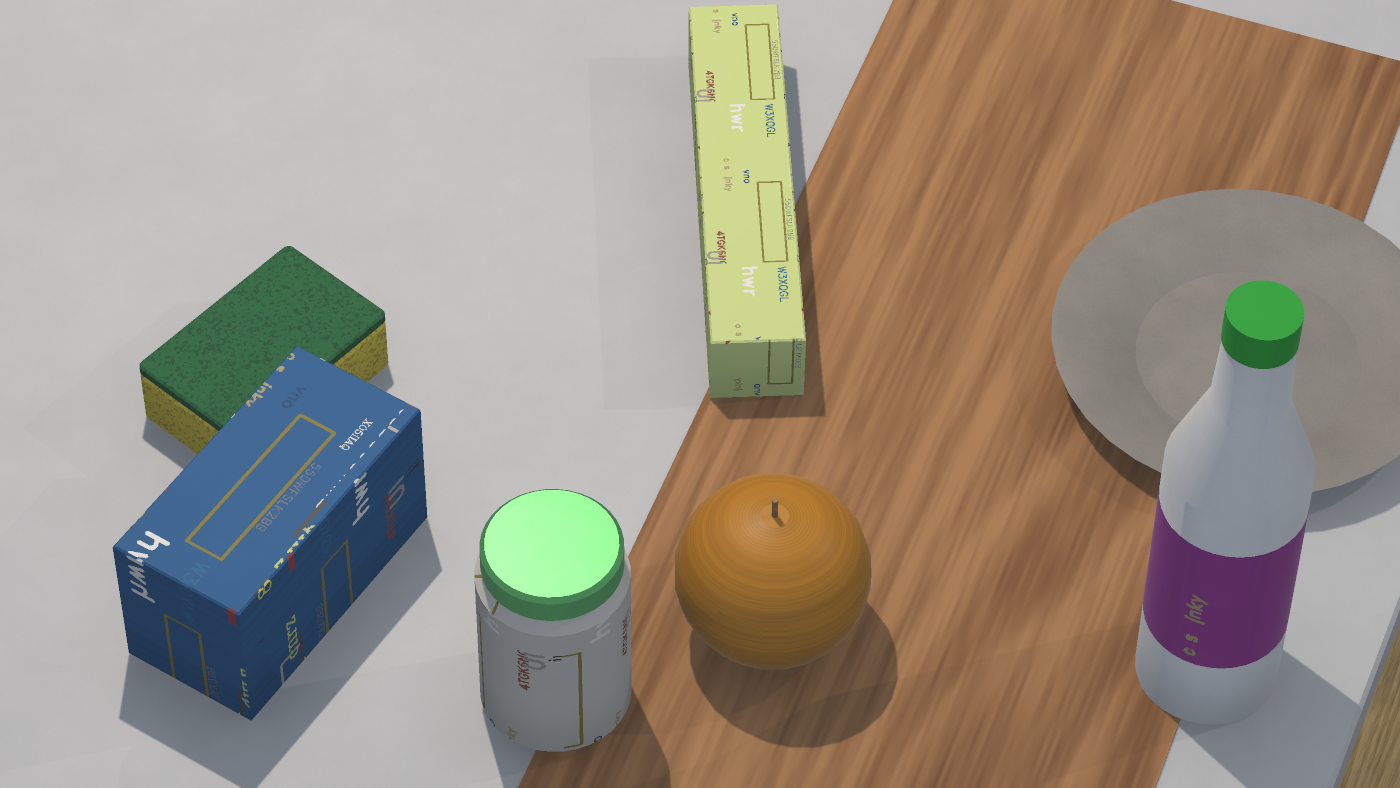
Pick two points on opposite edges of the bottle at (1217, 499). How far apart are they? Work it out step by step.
Physical span ≈ 5.9 cm
Edge pixels: (1159, 489), (1307, 515)
Apparent span = √((1307 - 1159)² + (515 - 489)²) = 150 px
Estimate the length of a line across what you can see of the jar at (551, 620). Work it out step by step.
Physical span ≈ 6.2 cm
Edge pixels: (477, 621), (630, 619)
Apparent span = √((630 - 477)² + (621 - 619)²) = 153 px
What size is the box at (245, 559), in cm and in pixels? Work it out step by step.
Physical span ≈ 15.0 cm
Edge pixels: (153, 666), (389, 394)
Apparent span = √((389 - 153)² + (666 - 394)²) = 360 px
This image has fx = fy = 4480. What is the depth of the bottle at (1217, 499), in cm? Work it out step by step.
Distance from the camera = focal length × physical span / apparent span = 4480 × 5.9 / 150 = 176.2 cm
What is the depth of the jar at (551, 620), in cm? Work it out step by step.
Distance from the camera = focal length × physical span / apparent span = 4480 × 6.2 / 153 = 181.5 cm
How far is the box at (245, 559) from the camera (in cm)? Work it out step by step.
Distance from the camera = focal length × physical span / apparent span = 4480 × 15.0 / 360 = 186.7 cm
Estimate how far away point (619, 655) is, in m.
1.82
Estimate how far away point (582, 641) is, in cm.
178.9
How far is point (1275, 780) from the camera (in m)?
1.85
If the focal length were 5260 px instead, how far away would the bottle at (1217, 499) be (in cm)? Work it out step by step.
Distance from the camera = focal length × physical span / apparent span = 5260 × 5.9 / 150 = 206.9 cm
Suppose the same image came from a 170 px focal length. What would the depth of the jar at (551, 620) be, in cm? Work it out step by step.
Distance from the camera = focal length × physical span / apparent span = 170 × 6.2 / 153 = 6.9 cm
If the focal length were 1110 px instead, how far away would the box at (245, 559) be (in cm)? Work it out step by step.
Distance from the camera = focal length × physical span / apparent span = 1110 × 15.0 / 360 = 46.2 cm
